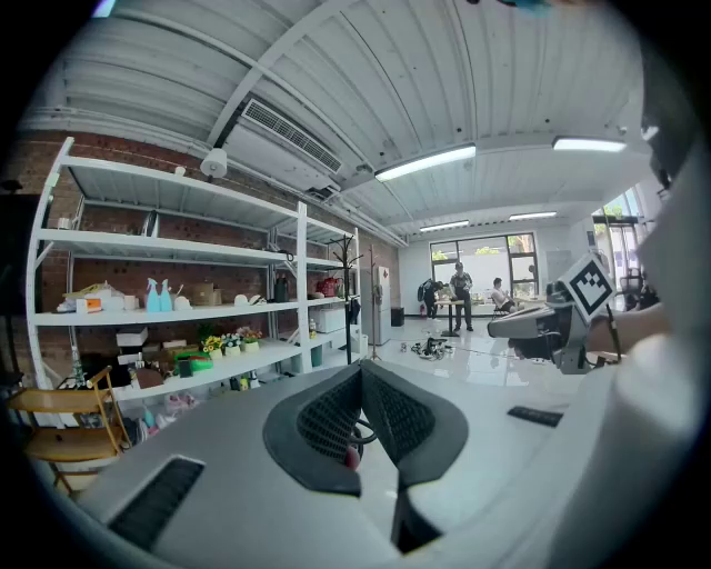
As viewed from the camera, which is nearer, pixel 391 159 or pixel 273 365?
pixel 273 365

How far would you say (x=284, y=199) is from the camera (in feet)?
6.665

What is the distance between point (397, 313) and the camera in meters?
4.539

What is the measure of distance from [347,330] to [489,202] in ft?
12.783

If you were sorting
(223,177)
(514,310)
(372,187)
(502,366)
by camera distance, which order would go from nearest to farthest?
(223,177)
(502,366)
(372,187)
(514,310)

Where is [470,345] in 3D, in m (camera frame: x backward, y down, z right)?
(-2.630, 1.111, 2.030)

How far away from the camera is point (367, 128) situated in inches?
57.36

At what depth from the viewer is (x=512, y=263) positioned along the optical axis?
429.9 cm

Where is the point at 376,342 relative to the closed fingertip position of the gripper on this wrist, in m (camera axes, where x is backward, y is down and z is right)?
(-2.979, 1.069, 0.316)

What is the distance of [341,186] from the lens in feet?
8.048

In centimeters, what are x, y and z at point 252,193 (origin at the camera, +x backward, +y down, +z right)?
(-163.4, -106.4, -124.8)

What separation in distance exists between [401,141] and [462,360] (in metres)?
3.082

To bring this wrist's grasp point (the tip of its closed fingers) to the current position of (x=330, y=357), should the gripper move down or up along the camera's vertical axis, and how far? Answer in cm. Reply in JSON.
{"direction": "down", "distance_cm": 96.2}

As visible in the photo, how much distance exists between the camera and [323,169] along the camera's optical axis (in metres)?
1.820

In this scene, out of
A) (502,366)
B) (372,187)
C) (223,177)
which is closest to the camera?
(223,177)

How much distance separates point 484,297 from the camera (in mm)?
4719

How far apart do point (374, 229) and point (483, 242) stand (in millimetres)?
3904

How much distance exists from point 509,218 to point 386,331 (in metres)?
5.034

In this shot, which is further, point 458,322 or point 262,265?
point 458,322

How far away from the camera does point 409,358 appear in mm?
2411

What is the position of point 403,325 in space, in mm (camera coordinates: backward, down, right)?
(-4623, 1169, 1279)

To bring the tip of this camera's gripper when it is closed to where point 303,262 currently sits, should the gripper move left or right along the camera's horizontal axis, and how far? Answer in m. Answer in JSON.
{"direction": "left", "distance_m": 0.526}

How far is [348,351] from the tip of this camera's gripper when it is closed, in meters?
1.820

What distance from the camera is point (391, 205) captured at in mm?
3390

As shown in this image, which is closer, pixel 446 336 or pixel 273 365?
pixel 273 365

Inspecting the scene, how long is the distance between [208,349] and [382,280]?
276.2cm

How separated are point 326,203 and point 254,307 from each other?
1985mm
